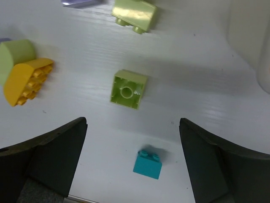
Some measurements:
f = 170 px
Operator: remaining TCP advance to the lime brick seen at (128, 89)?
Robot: Something like 0.037 meters.
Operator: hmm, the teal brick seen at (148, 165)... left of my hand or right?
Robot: It's right for the teal brick seen at (148, 165).
